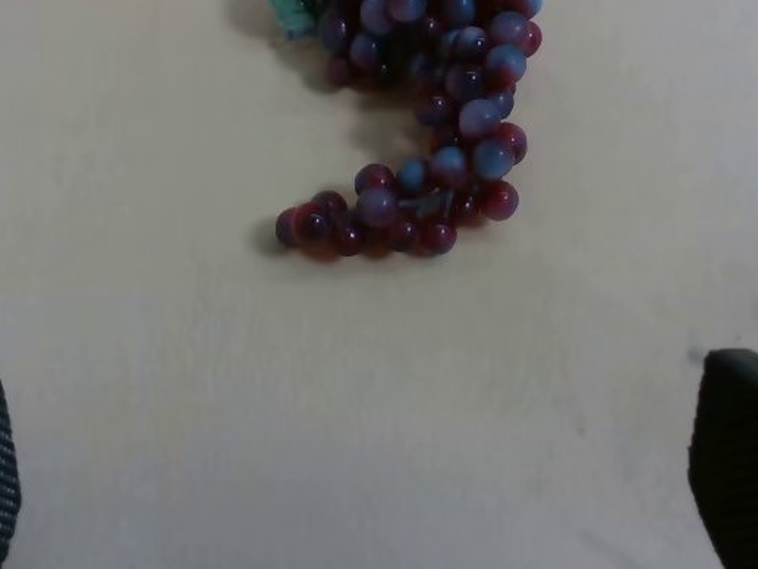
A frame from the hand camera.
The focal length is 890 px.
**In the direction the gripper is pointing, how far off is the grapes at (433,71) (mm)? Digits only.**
322

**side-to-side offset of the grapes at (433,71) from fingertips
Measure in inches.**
2.0 right

